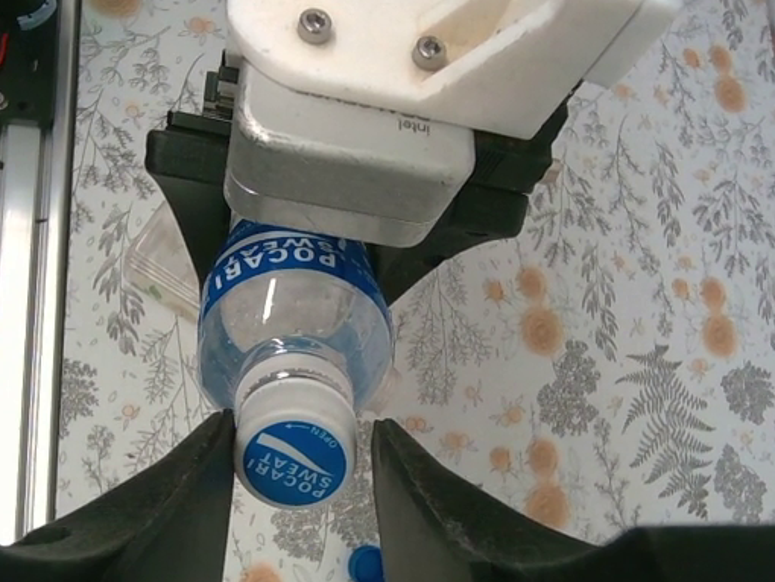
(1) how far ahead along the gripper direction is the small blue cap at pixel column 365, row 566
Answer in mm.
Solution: 80 millimeters
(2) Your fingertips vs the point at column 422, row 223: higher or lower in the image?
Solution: lower
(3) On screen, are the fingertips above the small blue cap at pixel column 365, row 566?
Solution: yes
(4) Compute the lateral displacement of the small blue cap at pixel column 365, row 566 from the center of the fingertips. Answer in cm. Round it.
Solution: right 4 centimeters
